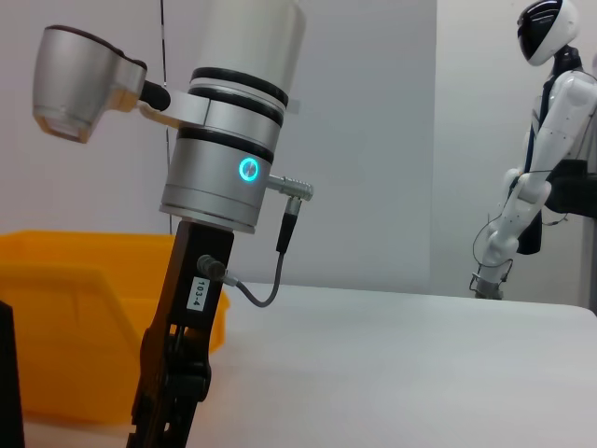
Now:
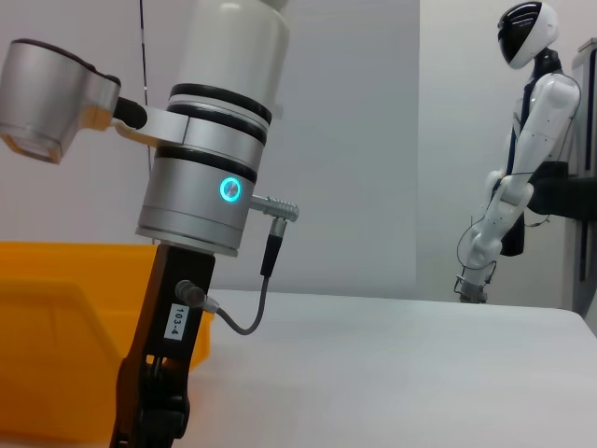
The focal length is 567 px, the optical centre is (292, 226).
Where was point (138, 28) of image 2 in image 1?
[159, 24]
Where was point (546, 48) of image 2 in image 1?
[566, 45]
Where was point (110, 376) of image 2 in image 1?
[130, 359]
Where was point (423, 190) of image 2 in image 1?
[440, 188]
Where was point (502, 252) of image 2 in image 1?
[518, 250]
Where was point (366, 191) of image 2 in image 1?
[380, 187]
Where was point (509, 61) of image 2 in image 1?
[529, 58]
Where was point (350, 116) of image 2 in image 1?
[366, 111]
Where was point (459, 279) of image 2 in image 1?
[475, 277]
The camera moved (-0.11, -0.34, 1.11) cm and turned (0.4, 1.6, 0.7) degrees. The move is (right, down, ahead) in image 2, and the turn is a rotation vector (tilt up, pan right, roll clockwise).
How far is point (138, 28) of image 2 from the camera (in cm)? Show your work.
Same point in image 1: (159, 24)
Lens distortion: small
With the camera's turn undone = (159, 24) rotated by (-0.4, -1.6, -0.7) degrees = (140, 29)
Shift in x = 140 − 138 = 2 px, too small to triangulate
Estimated depth ≈ 84.2 cm
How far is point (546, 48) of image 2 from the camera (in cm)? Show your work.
Same point in image 1: (566, 45)
Lens distortion: small
With the camera's turn undone = (566, 45) rotated by (-0.4, -1.6, -0.7) degrees = (544, 48)
Shift in x = 544 − 546 = -2 px, too small to triangulate
Estimated depth ≈ 190.7 cm
